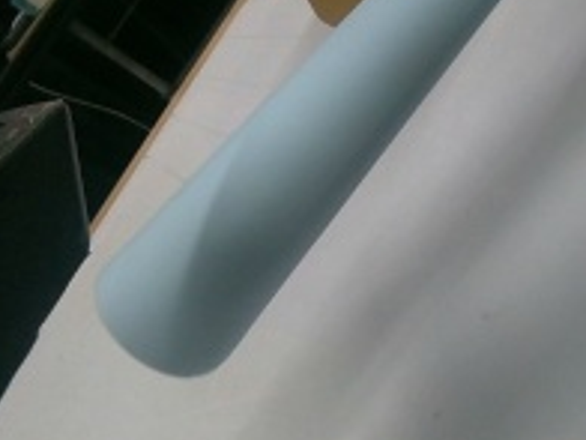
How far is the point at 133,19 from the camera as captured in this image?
1.63 m

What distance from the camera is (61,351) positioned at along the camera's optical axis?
35.3cm

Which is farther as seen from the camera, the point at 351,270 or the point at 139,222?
the point at 139,222

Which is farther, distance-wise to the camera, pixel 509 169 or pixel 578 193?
pixel 509 169

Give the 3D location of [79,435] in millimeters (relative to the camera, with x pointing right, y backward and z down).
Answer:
(-87, -280, 88)

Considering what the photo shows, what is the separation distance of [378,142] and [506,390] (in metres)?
0.06

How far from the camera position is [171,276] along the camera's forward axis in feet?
0.37

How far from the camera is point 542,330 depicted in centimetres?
12.9

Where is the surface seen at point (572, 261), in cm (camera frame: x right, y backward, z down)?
(5.8, -13.1, 0.9)

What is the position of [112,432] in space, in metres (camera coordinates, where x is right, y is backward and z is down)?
(-0.068, -0.258, 0.080)

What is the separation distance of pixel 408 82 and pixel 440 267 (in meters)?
0.07

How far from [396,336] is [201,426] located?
8.1cm

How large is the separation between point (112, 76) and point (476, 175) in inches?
62.45

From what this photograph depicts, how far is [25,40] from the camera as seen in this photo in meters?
1.08

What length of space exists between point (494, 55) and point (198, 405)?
144 mm

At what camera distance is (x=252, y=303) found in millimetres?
118

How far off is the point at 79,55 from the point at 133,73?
132 millimetres

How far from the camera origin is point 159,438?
0.23 metres

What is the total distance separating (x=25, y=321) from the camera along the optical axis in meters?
0.09

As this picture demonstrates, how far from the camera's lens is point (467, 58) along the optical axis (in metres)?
0.20

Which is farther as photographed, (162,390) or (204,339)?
(162,390)

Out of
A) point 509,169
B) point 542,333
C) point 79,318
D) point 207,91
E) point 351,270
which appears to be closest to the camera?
point 542,333

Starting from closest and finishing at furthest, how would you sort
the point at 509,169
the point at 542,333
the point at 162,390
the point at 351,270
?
the point at 542,333, the point at 509,169, the point at 351,270, the point at 162,390
